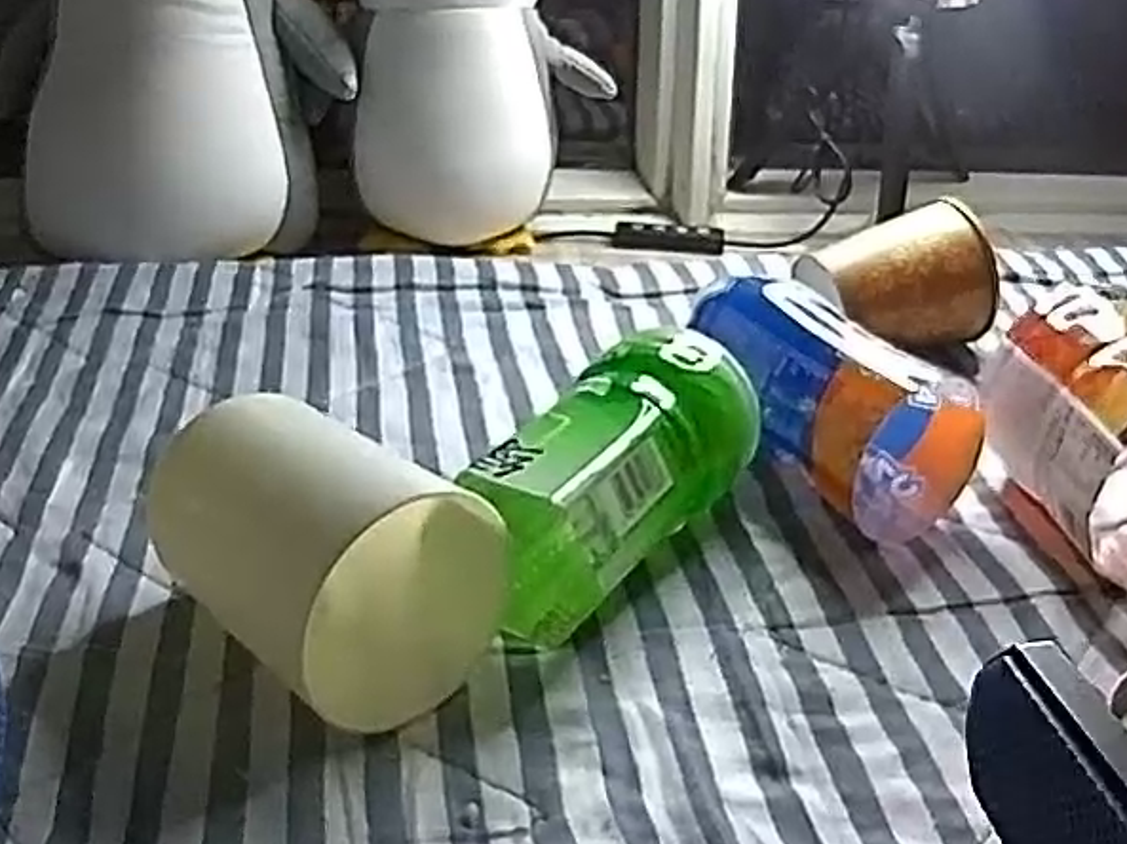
**To avoid crossing, the arm entering from the image's right edge should take which object, the green bottle at (645, 441) or the cream cylindrical cup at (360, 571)?
A: the green bottle B: the cream cylindrical cup**
A: the green bottle

**If you sort the green bottle at (645, 441) and the cream cylindrical cup by x ascending, which is at index 0, the green bottle at (645, 441) or the cream cylindrical cup?
A: the cream cylindrical cup B: the green bottle**
A: the cream cylindrical cup

**With y measured downward from the top of the image, whose center has the higher y number, the green bottle at (645, 441) or the cream cylindrical cup?
A: the green bottle B: the cream cylindrical cup**
B: the cream cylindrical cup

**To drag a selection box from the center of the cream cylindrical cup to the center of the green bottle at (645, 441) in top-origin pixel coordinates, would the y displacement be positive or negative?
A: positive B: negative**
B: negative

